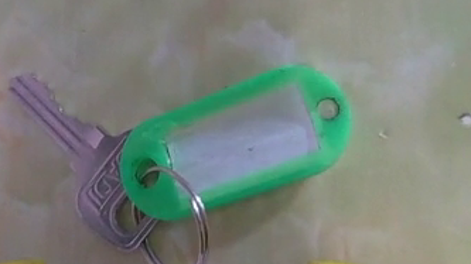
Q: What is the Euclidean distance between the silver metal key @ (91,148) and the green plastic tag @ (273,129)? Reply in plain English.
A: The silver metal key @ (91,148) and the green plastic tag @ (273,129) are 4.4cm apart.
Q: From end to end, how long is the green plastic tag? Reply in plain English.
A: The longest visible dimension of the green plastic tag is 4.9cm.
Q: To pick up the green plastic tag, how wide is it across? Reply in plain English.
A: Measured across, the green plastic tag comes to 2.2cm.
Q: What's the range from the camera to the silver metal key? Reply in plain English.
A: Seen from the camera, the silver metal key lies at a depth of 13.0cm.
